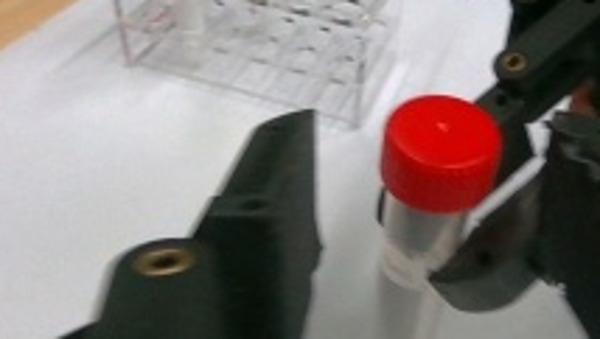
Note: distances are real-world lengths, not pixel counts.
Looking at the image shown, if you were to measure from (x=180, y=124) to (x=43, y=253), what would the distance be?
0.333ft

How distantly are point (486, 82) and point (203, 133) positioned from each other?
18.4cm

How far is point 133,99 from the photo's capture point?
0.370 m

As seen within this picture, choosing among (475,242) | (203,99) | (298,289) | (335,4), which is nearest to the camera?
(298,289)

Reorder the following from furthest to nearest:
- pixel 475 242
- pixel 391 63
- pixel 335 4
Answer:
pixel 391 63 → pixel 335 4 → pixel 475 242

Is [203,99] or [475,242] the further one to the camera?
[203,99]

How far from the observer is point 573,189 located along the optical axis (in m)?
0.085

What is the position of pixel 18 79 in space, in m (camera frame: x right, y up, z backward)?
(-0.166, 0.054, -0.383)

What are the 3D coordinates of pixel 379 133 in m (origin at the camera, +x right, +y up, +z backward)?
(0.047, 0.021, -0.352)

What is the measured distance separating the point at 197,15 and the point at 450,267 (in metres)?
0.275

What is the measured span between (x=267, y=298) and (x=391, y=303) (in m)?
0.067

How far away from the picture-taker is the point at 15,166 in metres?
0.331

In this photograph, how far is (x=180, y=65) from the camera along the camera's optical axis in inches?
14.99

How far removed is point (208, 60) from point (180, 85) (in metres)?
0.025

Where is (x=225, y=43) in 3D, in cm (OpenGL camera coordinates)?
(-4.2, 7.4, -36.2)

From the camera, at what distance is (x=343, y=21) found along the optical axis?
315mm

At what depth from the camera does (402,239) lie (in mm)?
121

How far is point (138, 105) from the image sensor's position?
36.8 centimetres

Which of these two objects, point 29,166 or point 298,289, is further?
point 29,166

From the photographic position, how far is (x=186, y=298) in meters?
0.067

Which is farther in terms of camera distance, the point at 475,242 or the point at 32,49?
the point at 32,49

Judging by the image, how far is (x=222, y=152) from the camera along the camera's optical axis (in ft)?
1.112
